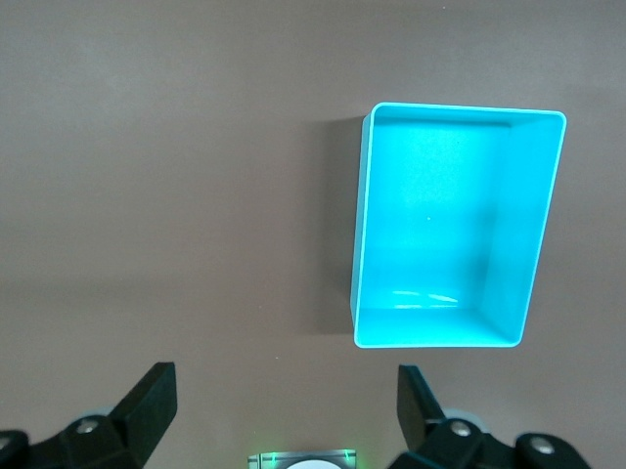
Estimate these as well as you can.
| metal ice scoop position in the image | not in the image |
